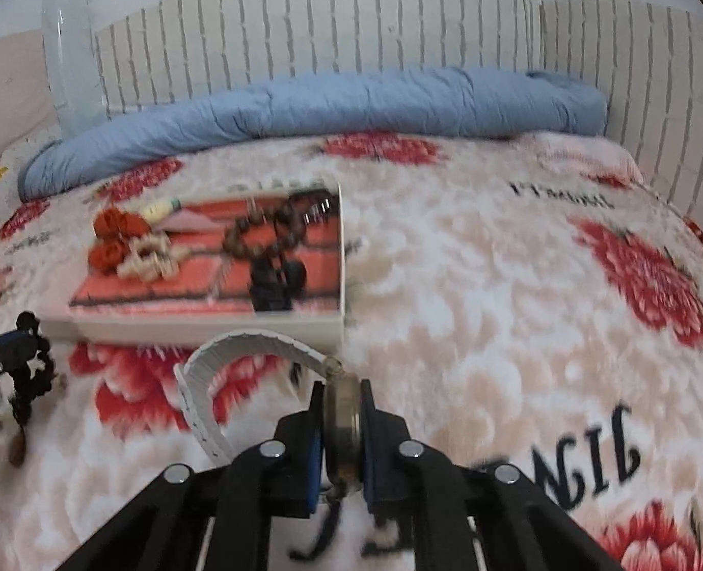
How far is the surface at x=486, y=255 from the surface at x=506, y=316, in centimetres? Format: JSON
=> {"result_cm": 8.9}
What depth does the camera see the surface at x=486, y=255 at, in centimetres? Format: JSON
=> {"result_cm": 31.0}
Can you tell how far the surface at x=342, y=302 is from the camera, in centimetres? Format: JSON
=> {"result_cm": 21.8}
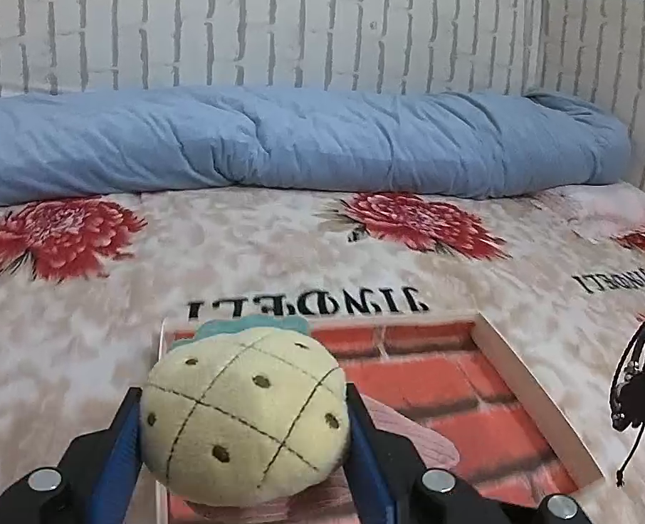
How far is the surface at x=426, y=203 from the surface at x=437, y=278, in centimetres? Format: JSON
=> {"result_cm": 29.9}
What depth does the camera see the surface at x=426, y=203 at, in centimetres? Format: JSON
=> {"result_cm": 83.2}
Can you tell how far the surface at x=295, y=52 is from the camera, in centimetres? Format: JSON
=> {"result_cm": 109.0}
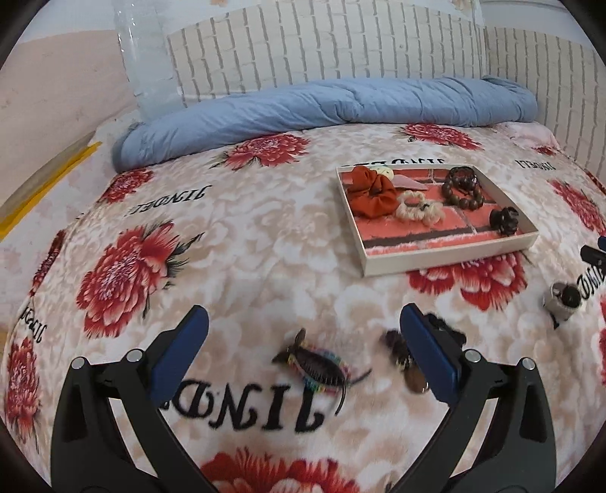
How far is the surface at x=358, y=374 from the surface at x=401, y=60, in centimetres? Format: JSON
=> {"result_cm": 137.7}
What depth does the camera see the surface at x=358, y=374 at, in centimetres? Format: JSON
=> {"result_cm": 19.4}
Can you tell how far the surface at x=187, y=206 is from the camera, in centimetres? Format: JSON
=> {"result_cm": 46.6}
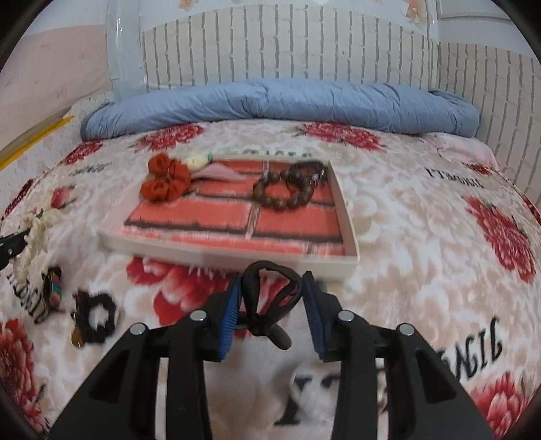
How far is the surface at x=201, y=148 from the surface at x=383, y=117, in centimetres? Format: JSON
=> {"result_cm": 65.0}
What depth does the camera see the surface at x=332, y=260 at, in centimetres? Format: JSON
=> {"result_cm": 19.1}
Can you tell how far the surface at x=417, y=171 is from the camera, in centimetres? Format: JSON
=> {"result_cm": 41.3}
